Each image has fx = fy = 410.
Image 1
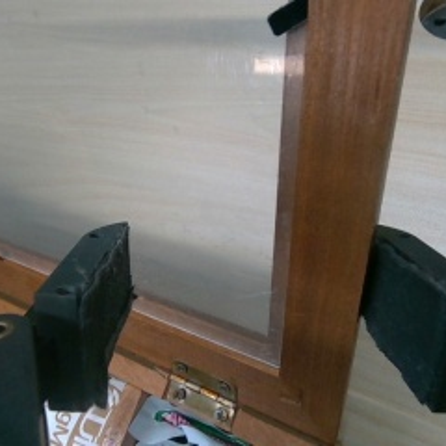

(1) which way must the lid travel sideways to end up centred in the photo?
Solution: right
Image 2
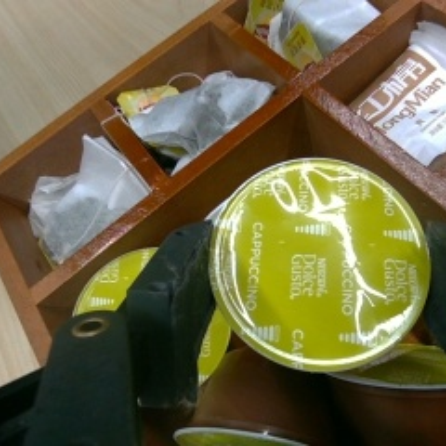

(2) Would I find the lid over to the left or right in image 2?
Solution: right
